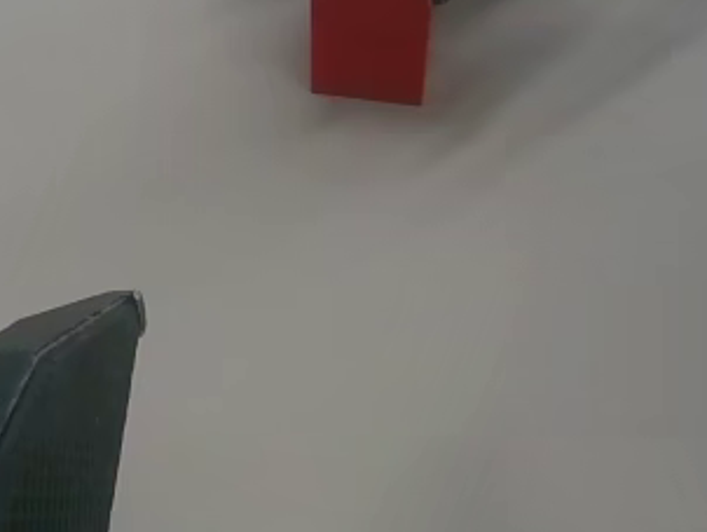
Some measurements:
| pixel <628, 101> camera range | 25 centimetres |
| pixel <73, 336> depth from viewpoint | 8 centimetres |
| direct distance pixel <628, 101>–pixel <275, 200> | 10 centimetres |
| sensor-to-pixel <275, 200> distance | 21 centimetres |
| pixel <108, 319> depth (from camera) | 9 centimetres |
